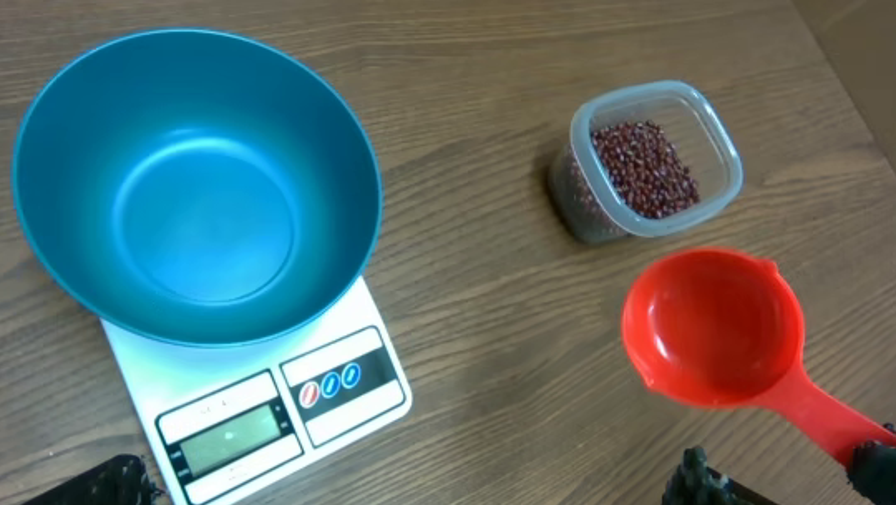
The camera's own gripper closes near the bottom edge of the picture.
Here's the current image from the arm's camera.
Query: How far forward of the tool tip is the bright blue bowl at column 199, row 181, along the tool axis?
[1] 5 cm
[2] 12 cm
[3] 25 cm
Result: [3] 25 cm
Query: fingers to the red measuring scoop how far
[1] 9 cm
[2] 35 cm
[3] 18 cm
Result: [3] 18 cm
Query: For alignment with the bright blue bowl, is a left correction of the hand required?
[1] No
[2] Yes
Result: [2] Yes
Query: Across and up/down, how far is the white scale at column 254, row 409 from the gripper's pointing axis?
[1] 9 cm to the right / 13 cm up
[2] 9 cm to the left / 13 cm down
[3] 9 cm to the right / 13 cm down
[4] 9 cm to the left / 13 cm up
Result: [2] 9 cm to the left / 13 cm down
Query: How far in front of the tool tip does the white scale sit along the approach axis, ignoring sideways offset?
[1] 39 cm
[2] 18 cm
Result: [2] 18 cm
